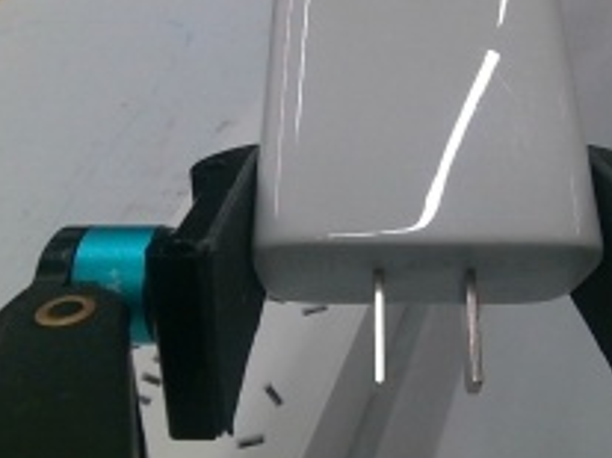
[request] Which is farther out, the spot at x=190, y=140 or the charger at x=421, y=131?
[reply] the spot at x=190, y=140
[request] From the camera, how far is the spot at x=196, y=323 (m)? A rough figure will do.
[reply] 0.08 m
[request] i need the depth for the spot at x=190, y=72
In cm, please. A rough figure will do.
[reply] 35 cm
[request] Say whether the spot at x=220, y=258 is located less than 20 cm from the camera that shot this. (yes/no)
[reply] yes
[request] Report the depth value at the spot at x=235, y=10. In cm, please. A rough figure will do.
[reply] 38 cm
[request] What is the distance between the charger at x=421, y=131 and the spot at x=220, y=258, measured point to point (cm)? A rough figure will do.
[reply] 3 cm
